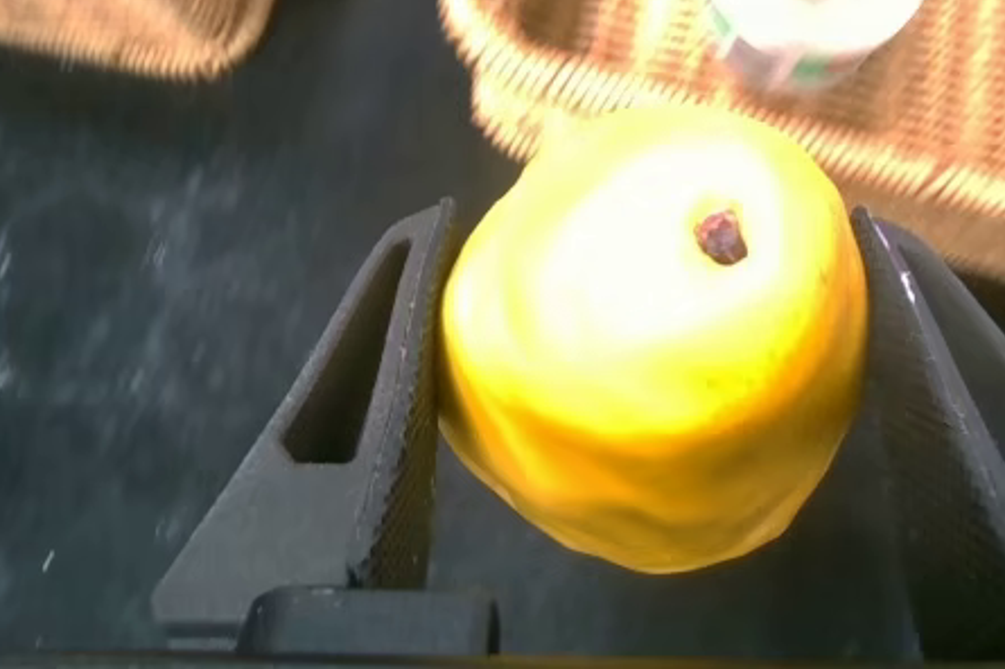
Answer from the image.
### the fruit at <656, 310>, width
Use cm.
Approximately 6.3 centimeters.

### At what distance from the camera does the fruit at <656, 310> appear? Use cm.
Approximately 9.5 centimeters.

